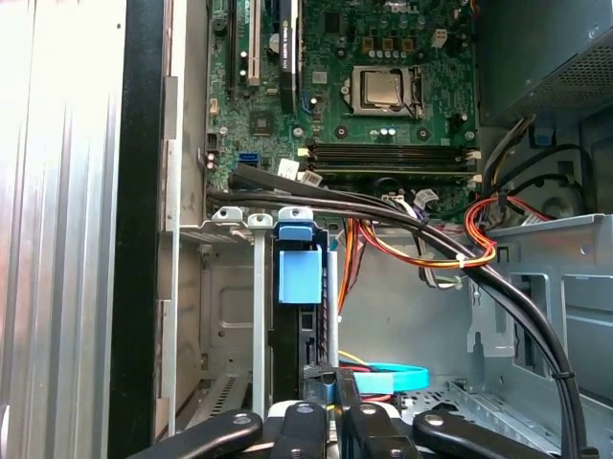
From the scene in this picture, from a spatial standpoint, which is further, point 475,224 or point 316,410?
point 475,224

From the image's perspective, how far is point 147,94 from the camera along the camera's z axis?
0.174m

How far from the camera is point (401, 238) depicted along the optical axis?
350 millimetres

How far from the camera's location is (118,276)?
16.7cm

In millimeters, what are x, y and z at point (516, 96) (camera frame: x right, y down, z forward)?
(168, -111, 300)

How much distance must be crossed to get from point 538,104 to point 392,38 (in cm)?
14.0

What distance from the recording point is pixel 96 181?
1.132 ft

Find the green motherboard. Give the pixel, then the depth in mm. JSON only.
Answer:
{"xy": [383, 57], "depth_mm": 345}

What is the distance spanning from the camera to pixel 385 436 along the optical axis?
0.092m

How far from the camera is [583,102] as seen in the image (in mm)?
308

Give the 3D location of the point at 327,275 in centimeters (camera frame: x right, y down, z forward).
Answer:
(1.1, 2.2, 19.8)

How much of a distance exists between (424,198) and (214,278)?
19.7 centimetres

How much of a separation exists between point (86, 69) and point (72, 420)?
12.63 inches

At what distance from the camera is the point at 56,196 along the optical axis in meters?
0.342

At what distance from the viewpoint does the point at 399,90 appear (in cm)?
34.1

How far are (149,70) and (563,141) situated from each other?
367 millimetres

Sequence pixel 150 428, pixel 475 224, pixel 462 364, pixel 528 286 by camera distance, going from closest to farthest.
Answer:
pixel 150 428
pixel 528 286
pixel 475 224
pixel 462 364

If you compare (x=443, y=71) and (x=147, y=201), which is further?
(x=443, y=71)
